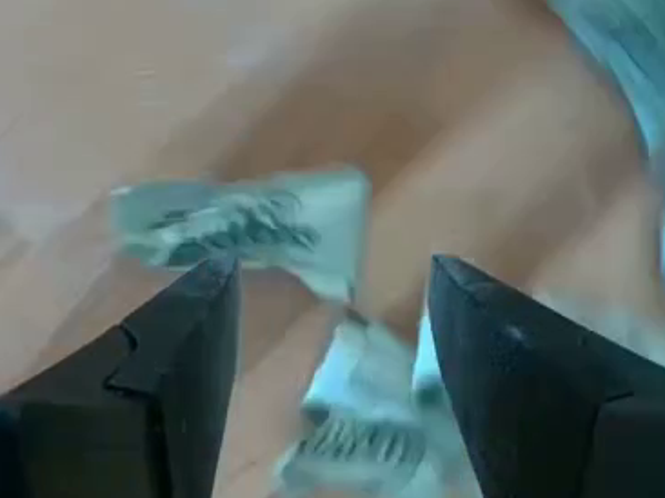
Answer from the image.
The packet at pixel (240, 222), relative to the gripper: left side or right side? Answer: left
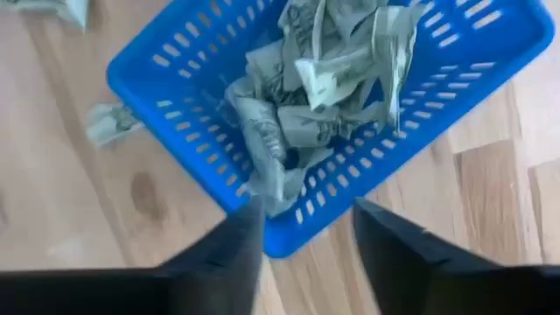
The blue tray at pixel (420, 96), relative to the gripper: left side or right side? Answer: right
